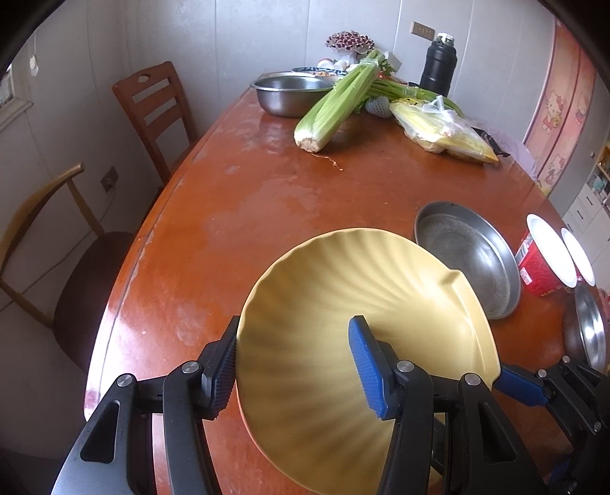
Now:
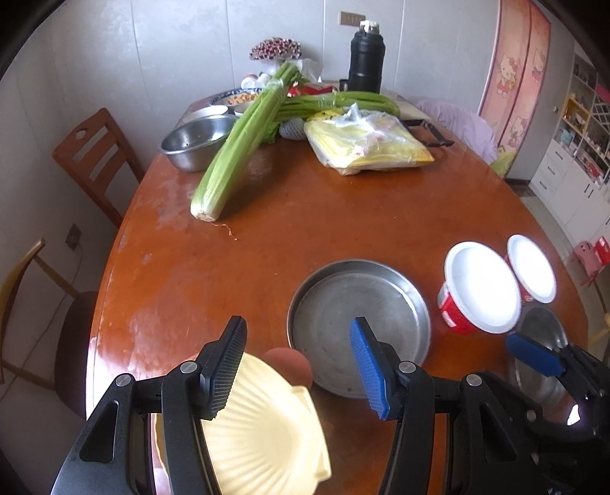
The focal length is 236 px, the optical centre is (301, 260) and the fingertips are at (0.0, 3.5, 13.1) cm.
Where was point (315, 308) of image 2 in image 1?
[427, 237]
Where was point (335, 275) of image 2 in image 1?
[441, 216]
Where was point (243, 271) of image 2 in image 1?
[351, 195]
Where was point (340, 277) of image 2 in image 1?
[444, 219]
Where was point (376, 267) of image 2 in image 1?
[474, 217]
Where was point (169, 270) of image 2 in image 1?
[263, 181]
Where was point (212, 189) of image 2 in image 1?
[323, 121]
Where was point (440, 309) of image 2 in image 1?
[518, 268]
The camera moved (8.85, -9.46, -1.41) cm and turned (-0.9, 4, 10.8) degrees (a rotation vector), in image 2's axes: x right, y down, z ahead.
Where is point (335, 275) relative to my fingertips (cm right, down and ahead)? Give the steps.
Match in image 1: (441, 216)
Lens distortion: too large to triangulate
Depth by eye ≈ 24.4 cm
Right of the camera = (x − centre x) × depth / focal length = (335 − 301) × 24.4 / 236 = 3.5 cm
Down from the camera = (y − centre y) × depth / focal length = (275 − 260) × 24.4 / 236 = 1.6 cm
From the fingertips = (right, down, depth) − fingertips = (3.5, 1.6, 24.4) − (0.0, 3.5, 13.1) = (3.5, -1.9, 11.3) cm
Would closing now pinch that exact spot? no
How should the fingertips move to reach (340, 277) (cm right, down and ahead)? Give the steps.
Match in image 1: (444, 219)
Lens distortion: too large to triangulate
Depth by eye ≈ 24.5 cm
Right of the camera ≈ 4.2 cm
Down from the camera ≈ 1.8 cm
From the fingertips = (right, down, depth) − fingertips = (4.2, 1.8, 24.5) − (0.0, 3.5, 13.1) = (4.2, -1.7, 11.4) cm
Would closing now pinch that exact spot? no
